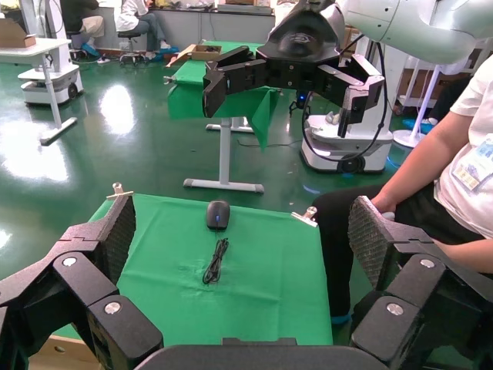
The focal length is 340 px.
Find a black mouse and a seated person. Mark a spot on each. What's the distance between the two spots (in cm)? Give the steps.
Black mouse: at (217, 214), depth ≈ 85.7 cm
Seated person: at (481, 185), depth ≈ 63.8 cm
Offset in the image plane ≈ 51.5 cm
Depth offset = 85.7 − 63.8 = 21.9 cm
Total distance = √(offset in the image plane² + depth offset²) = √(51.5² + 21.9²) = 56.0 cm
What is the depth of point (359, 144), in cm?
241.5
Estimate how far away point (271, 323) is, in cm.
64.2
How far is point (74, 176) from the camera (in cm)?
250.3
